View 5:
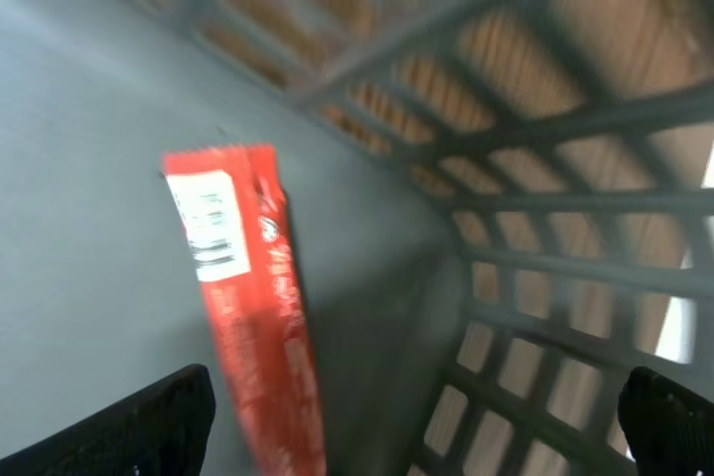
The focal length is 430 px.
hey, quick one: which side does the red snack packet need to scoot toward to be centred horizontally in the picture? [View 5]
right

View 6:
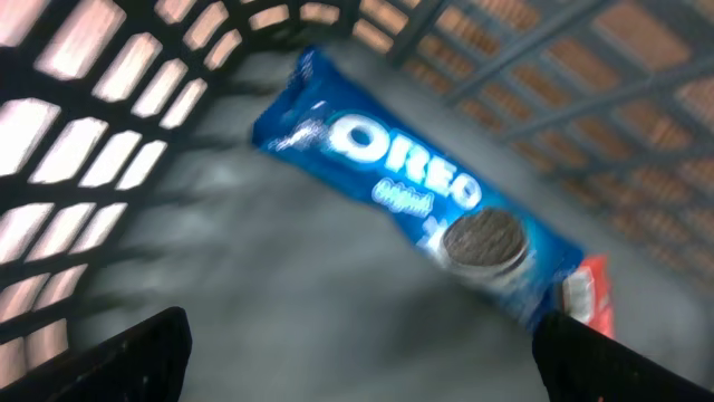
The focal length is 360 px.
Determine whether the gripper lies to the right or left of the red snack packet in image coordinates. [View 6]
left

